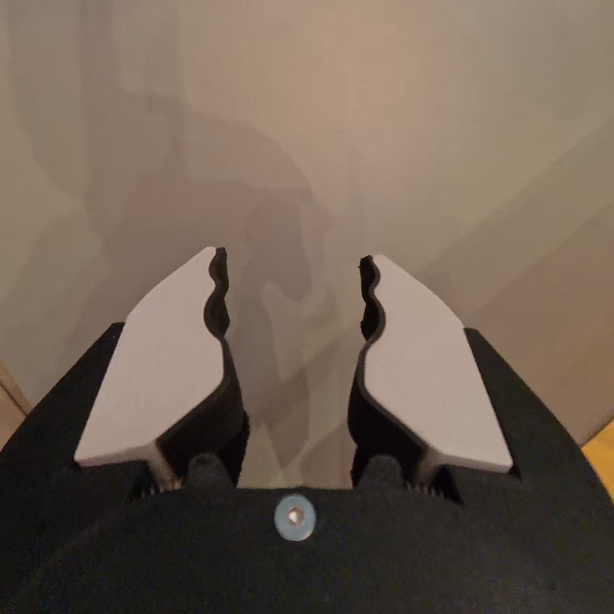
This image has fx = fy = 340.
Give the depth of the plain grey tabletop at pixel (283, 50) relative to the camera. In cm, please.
17.6
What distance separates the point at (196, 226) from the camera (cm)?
17.7
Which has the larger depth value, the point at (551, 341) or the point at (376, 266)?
point at (551, 341)
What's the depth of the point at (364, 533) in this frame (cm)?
5.1
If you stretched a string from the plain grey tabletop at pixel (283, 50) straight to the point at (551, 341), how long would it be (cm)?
21.4
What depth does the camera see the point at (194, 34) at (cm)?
17.2
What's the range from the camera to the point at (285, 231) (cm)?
18.0
